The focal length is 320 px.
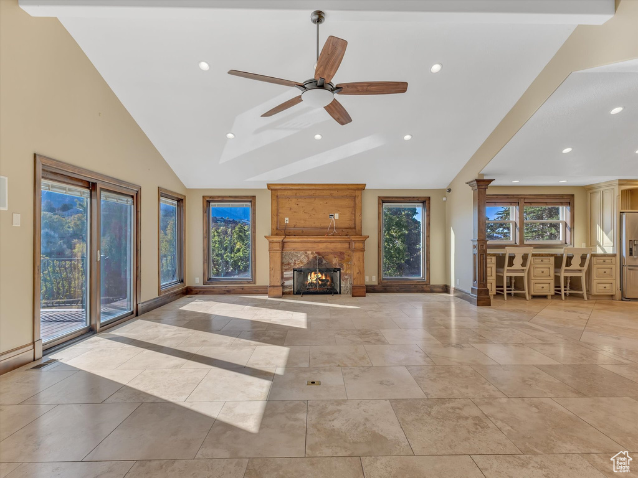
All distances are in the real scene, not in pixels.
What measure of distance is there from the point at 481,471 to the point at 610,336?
387 centimetres

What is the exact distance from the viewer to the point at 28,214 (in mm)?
3289

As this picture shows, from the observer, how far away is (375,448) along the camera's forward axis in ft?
6.28

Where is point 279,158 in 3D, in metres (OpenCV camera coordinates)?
(-0.78, -1.60, 6.23)

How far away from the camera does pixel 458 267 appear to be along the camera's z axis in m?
6.99

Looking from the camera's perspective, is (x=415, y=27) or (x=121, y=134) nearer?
(x=415, y=27)

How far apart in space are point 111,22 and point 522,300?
8.10 meters

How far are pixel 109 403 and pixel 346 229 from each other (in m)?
5.55

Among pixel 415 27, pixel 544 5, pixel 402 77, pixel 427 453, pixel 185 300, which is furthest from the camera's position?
pixel 185 300

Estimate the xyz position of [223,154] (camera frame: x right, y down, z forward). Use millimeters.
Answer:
(-1828, -1624, 6062)

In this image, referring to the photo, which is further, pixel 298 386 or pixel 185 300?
pixel 185 300

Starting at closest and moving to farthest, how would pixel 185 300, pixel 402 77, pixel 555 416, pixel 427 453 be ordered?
pixel 427 453
pixel 555 416
pixel 402 77
pixel 185 300

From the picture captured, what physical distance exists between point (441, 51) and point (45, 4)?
4.09 meters

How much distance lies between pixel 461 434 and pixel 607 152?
602 centimetres

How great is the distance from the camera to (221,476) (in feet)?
5.54

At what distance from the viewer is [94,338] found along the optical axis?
4.10 metres

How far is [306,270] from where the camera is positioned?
7250mm

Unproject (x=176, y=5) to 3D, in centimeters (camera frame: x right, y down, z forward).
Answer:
(-123, -202, 273)

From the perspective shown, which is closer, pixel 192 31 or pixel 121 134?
pixel 192 31

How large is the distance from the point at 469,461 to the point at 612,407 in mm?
1493

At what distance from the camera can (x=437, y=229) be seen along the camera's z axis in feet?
25.0

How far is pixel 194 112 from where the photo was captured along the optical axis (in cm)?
495

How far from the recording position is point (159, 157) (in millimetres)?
5922
